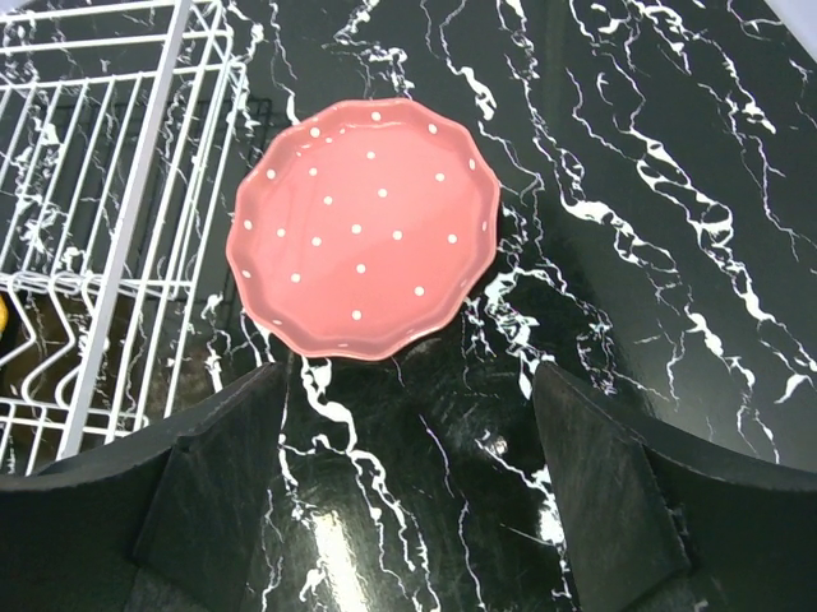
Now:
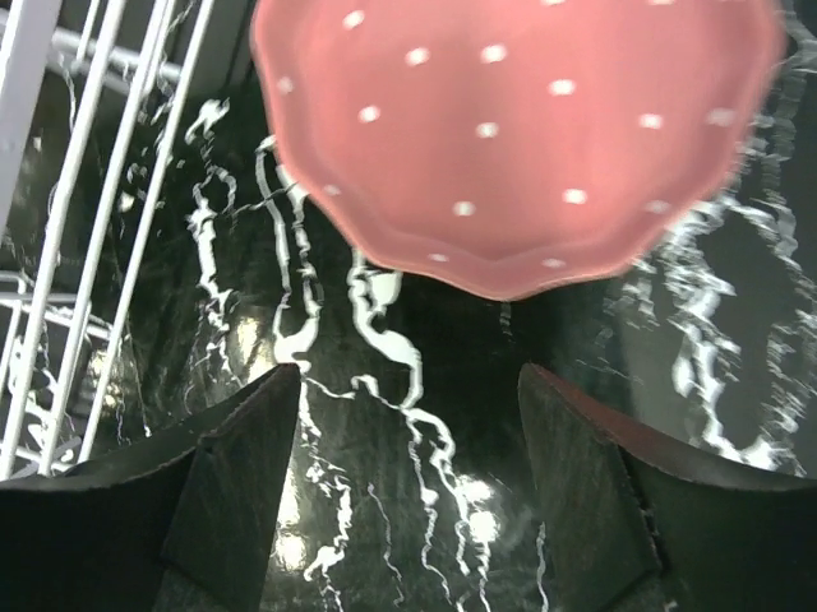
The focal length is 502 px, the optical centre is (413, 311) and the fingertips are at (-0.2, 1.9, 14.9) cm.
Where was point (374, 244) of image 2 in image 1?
[306, 346]
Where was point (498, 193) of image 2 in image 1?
[373, 300]
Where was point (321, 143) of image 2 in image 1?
[270, 299]
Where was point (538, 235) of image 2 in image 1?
[401, 317]
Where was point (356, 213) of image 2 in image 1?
[294, 332]
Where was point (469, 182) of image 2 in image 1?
[356, 299]
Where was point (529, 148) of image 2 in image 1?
[386, 271]
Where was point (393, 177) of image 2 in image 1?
[314, 308]
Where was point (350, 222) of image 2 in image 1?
[291, 337]
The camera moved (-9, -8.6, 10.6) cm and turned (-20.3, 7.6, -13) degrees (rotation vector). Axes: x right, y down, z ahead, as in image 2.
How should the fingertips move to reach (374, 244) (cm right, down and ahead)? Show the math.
Match in image 1: (306, 346)
Lens distortion: small
Corrected for the turn = (306, 346) rotated by (20.3, -7.6, 13) degrees = (242, 127)
Disparity in x = 242 - 374 = -132 px
Pixels from centre = 242 - 413 = -171 px
Depth = (focal length * move right - pixels from centre * move ahead) / disparity = (502 * (-9) - (-171) * 10.6) / (-132) = (-4518 - (-1812.6)) / (-132) = -2705.4 / (-132) = 20.5 cm
Right of the camera = (x - centre x) * depth / focal length = (374 - 413) * 20.5 / 502 = -1.6 cm
Down from the camera = (y - centre y) * depth / focal length = (244 - 311) * 20.5 / 502 = -2.7 cm
Offset = (right, down, depth) - fingertips = (-1.6, -2.7, 20.5) - (-0.2, 1.9, 14.9) = (-1.4, -4.6, 5.6) cm
Between the fingers? no
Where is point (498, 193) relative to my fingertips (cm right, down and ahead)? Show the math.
Match in image 1: (373, 300)
Lens distortion: small
Corrected for the turn = (373, 300) rotated by (20.3, -7.6, 13) degrees = (324, 94)
Disparity in x = 324 - 498 = -174 px
Pixels from centre = 324 - 413 = -89 px
Depth = (focal length * move right - pixels from centre * move ahead) / disparity = (502 * (-9) - (-89) * 10.6) / (-174) = (-4518 - (-943.4)) / (-174) = -3574.6 / (-174) = 20.5 cm
Right of the camera = (x - centre x) * depth / focal length = (498 - 413) * 20.5 / 502 = 3.5 cm
Down from the camera = (y - centre y) * depth / focal length = (193 - 311) * 20.5 / 502 = -4.8 cm
Offset = (right, down, depth) - fingertips = (3.5, -4.8, 20.5) - (-0.2, 1.9, 14.9) = (3.7, -6.7, 5.6) cm
Between the fingers? no
